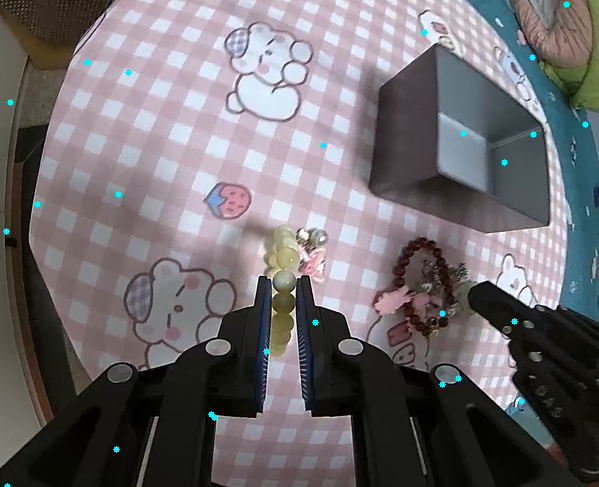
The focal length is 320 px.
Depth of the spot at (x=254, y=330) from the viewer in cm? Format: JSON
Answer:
{"answer_cm": 9.1}
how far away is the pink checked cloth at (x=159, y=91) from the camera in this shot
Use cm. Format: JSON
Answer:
{"answer_cm": 16.5}
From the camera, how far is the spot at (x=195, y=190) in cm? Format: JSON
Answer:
{"answer_cm": 17.3}
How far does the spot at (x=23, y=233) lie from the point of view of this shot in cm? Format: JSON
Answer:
{"answer_cm": 65.2}
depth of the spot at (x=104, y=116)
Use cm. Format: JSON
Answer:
{"answer_cm": 15.4}
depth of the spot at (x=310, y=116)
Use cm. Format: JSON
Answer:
{"answer_cm": 20.0}
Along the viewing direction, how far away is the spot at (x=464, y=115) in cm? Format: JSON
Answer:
{"answer_cm": 23.2}
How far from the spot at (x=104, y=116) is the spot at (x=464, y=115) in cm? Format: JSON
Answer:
{"answer_cm": 27.7}
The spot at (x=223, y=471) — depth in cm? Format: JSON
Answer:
{"answer_cm": 17.2}
